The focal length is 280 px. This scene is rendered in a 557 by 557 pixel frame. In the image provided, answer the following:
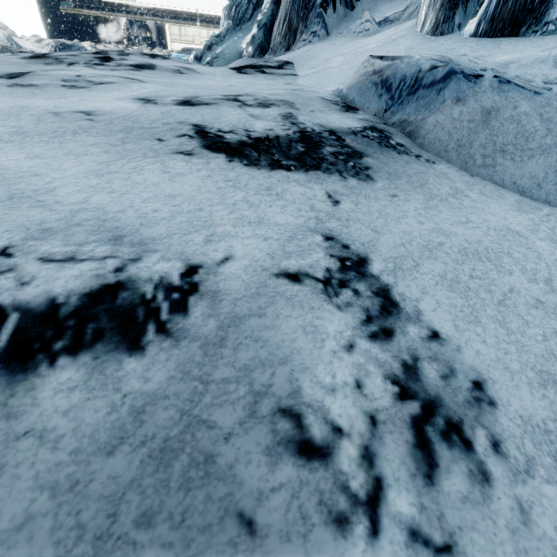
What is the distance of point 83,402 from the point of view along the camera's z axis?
0.58 metres

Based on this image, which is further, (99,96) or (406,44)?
(406,44)

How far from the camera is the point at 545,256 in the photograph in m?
1.43

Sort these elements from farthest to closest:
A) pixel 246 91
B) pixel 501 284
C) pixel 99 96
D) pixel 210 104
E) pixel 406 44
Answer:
pixel 406 44 > pixel 246 91 > pixel 99 96 > pixel 210 104 > pixel 501 284

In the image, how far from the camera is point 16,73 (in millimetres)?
3586

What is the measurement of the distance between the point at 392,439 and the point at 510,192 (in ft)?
7.95

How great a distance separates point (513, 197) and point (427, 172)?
64 cm

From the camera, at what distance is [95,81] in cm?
335

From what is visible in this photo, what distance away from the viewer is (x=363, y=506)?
1.68 feet

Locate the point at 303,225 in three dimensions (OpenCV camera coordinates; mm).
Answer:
(107, -228, 1205)

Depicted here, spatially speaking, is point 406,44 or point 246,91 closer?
point 246,91

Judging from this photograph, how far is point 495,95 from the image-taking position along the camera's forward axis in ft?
8.30

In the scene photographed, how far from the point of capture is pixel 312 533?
474 mm

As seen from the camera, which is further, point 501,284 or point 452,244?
point 452,244

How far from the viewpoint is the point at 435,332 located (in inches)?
34.4

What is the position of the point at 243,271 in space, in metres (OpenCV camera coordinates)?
(-0.11, -0.02, 0.91)

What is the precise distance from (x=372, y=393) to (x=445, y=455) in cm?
18

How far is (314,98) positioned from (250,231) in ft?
9.77

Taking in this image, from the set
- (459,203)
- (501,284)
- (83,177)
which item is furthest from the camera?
(459,203)

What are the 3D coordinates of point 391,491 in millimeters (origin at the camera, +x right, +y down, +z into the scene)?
(217, 410, 537)

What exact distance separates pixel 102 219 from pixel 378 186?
1.50 meters

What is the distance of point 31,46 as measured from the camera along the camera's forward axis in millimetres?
28297

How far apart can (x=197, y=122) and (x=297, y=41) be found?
1002 centimetres
